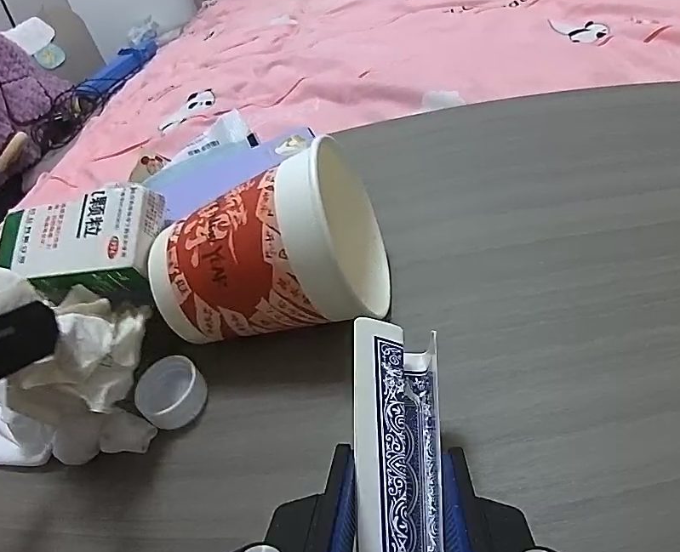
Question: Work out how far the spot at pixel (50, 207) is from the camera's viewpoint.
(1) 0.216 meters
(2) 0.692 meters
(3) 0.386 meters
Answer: 1

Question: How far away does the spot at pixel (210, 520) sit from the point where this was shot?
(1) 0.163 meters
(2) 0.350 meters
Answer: 1

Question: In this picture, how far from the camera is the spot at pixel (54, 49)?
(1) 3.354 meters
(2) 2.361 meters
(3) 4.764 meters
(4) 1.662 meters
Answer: 4

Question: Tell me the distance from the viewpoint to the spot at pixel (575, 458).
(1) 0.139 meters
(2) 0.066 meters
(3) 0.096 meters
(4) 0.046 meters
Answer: 1

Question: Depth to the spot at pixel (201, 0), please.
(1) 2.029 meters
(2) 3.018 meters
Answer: 1

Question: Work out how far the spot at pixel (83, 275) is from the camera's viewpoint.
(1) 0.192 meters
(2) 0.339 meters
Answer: 1

